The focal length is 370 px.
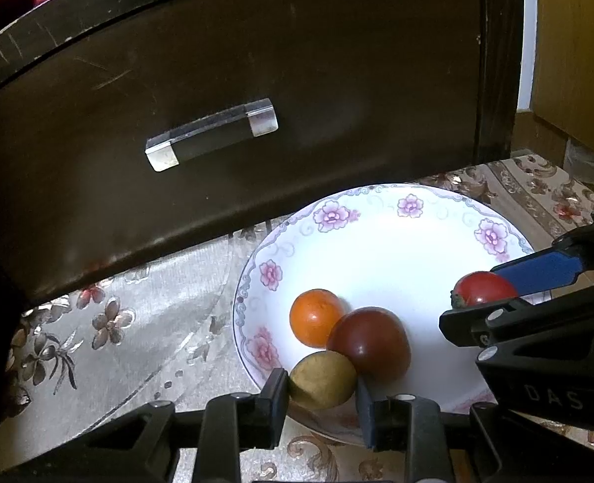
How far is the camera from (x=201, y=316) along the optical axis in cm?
24.2

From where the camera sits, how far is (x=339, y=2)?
0.21 metres

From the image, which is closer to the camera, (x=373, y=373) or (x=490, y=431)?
(x=490, y=431)

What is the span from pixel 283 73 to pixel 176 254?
0.16 meters

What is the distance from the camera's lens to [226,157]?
0.852ft

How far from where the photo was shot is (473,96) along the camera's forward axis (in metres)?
0.27

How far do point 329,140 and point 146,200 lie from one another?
0.472 feet

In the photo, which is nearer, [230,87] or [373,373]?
[373,373]

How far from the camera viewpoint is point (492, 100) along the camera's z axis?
10.83 inches

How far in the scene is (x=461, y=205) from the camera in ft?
0.75

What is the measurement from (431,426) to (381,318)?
0.09 metres

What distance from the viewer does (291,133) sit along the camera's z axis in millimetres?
262

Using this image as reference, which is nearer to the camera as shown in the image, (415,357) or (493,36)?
(415,357)

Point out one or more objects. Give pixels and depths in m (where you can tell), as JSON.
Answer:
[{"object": "red tomato", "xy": [483, 288], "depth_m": 0.147}, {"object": "clear handle", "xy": [213, 134]}, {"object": "dark red fruit", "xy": [369, 342], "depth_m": 0.157}, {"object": "white floral plate", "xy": [423, 251], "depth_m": 0.234}, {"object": "orange fruit", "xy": [317, 317], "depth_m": 0.187}, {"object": "tan round fruit", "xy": [322, 379], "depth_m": 0.132}]

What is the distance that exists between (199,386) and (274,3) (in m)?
0.24

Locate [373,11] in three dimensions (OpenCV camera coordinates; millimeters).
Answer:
(48, -160, 214)

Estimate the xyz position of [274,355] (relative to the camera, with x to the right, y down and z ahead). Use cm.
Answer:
(-1.2, 6.1, 19.1)

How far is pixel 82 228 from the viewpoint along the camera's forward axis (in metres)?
0.26
